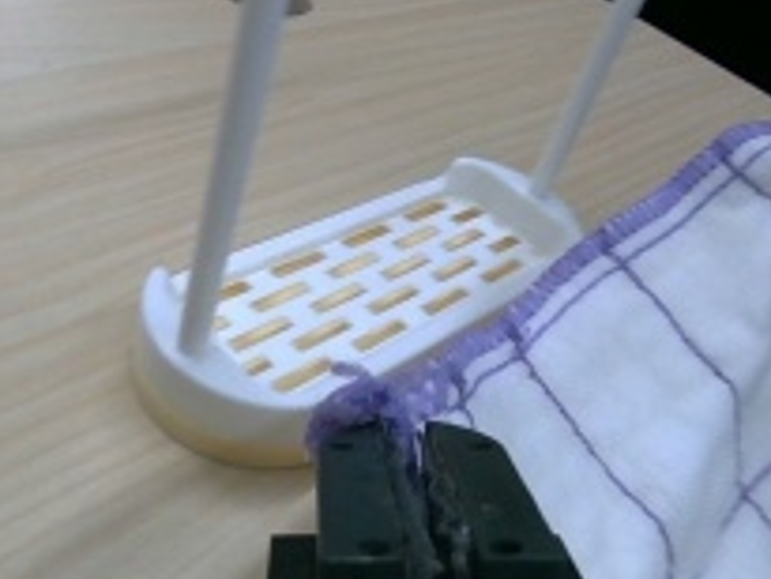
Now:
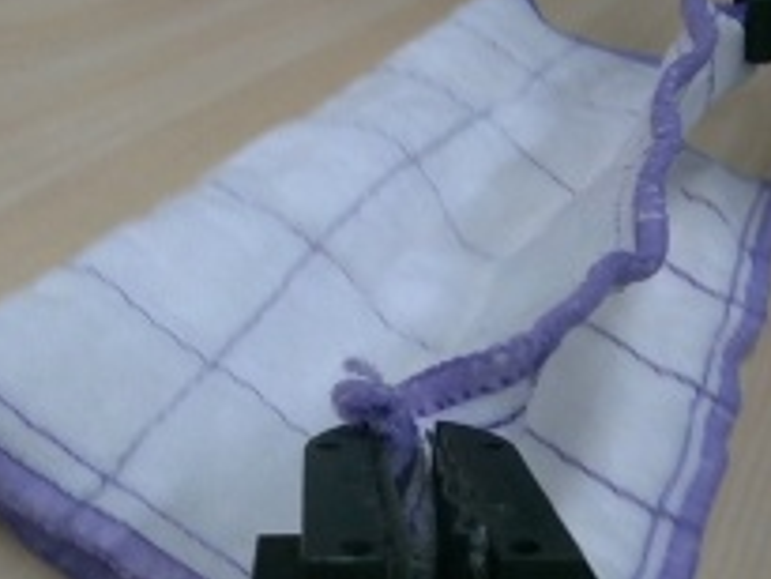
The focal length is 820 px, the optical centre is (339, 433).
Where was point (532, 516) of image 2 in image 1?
on the gripper
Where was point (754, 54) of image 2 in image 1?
moved
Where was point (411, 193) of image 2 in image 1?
out of view
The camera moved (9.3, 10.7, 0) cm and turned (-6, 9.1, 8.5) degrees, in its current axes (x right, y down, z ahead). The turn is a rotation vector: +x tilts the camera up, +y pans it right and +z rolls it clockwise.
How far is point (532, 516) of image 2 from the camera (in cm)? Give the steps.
In image 1: it moves with the camera, so can't triangulate
Depth by eye ≈ 8.3 cm
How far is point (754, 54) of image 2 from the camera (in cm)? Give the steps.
In image 1: it moved, so can't triangulate
Depth by eye ≈ 23.9 cm
